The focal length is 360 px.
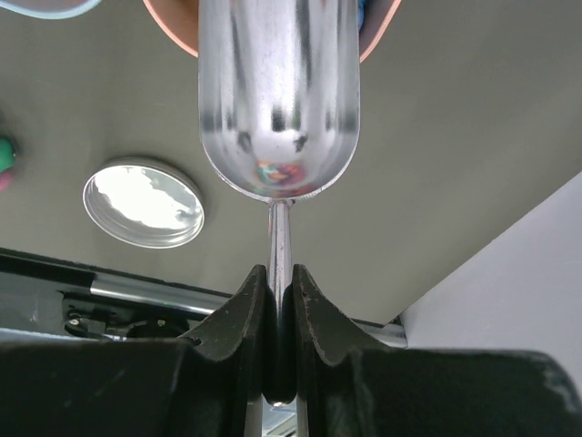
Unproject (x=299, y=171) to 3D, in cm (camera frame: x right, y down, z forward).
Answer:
(0.3, -1.7, 12.3)

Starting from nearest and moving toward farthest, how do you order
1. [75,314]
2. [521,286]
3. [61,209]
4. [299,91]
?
[299,91] → [61,209] → [521,286] → [75,314]

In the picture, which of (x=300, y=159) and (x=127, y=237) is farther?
(x=127, y=237)

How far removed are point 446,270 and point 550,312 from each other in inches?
3.63

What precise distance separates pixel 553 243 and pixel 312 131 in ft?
1.02

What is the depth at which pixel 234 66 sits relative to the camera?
4.57 inches

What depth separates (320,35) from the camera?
0.12 meters

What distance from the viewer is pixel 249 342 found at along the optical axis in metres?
0.07

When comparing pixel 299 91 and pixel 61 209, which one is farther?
pixel 61 209

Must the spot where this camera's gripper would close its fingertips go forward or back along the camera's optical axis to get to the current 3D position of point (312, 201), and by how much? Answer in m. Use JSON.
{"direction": "forward", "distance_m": 0.129}

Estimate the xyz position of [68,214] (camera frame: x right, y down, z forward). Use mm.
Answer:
(-178, -6, 283)

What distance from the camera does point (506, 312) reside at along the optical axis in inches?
13.92

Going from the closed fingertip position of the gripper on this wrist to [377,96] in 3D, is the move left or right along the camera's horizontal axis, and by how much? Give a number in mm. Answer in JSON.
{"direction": "right", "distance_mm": 56}

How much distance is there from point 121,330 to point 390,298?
1.010 ft

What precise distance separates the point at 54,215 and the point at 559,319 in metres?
0.43

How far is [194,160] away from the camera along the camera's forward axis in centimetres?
24.7

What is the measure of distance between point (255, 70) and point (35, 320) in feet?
1.41

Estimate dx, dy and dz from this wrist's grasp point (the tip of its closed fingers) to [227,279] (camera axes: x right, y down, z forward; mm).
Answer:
(-59, 38, 207)

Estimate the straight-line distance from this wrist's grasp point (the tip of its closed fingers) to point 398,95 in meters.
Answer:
0.14

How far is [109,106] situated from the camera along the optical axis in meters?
0.21

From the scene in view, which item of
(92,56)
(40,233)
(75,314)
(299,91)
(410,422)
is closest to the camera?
(410,422)

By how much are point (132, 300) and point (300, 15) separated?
0.35 m

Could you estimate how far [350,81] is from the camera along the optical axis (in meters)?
0.13

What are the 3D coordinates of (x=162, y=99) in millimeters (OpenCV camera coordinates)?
(-77, -73, 212)

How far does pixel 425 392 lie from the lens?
31mm

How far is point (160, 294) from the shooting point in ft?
1.25

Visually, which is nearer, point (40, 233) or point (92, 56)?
point (92, 56)
